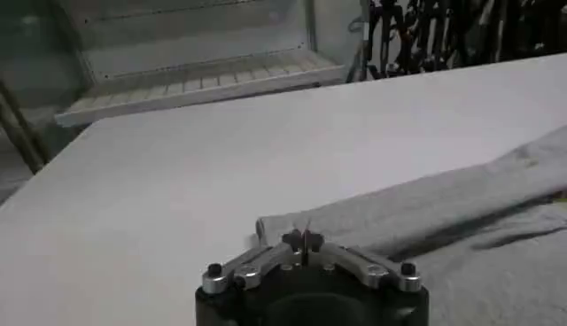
Q: So how far is the spot at (227, 116) from the spot at (80, 91)? Use cm. Digits only.
A: 80.6
Q: Camera-to-spot at (227, 116) range? Use cm. Digits only.
A: 53.7
Q: Which of these is closer to the viewer: the spot at (215, 208) or the spot at (107, 146)?
A: spot at (215, 208)
Q: distance camera the spot at (144, 34)
Use cm. Digits only.
A: 110.9
Q: what depth is the spot at (80, 91) at
Use cm. Digits only.
A: 102.5
Q: The spot at (248, 106) and the spot at (155, 261): which one is nearer to the camera?
A: spot at (155, 261)
